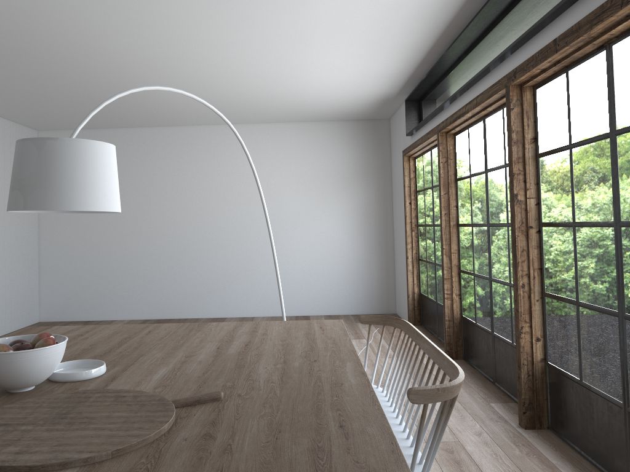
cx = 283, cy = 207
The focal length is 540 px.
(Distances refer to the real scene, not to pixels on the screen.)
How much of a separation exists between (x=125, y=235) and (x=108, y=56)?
3.79m

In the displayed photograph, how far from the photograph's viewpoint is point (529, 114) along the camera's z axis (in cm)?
345

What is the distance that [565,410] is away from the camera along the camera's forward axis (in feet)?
10.3

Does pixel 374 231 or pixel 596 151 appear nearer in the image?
pixel 596 151

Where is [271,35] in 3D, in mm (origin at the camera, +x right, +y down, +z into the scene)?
(-106, -1380, 4368)

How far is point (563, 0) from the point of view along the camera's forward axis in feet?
8.66

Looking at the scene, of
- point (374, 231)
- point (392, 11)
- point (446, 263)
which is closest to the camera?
point (392, 11)

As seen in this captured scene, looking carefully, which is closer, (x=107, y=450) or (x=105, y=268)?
(x=107, y=450)

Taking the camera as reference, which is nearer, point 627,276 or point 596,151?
point 627,276

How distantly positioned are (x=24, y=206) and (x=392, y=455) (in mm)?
1612

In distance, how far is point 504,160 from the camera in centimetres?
399

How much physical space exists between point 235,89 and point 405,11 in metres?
2.52

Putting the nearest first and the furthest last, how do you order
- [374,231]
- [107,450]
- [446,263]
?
[107,450], [446,263], [374,231]

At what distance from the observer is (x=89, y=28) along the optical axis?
4.11 m

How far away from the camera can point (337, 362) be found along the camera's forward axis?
2186mm

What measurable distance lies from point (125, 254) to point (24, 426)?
22.0ft

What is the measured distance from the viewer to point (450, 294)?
518 cm

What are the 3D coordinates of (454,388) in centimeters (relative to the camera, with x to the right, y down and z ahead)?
(53, 56, 167)

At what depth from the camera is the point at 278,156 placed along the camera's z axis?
801 centimetres

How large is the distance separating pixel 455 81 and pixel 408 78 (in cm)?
79

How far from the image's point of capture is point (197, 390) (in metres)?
1.86

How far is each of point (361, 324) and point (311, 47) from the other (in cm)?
385

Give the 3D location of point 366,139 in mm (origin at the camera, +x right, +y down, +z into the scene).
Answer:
(1222, -996, 7987)
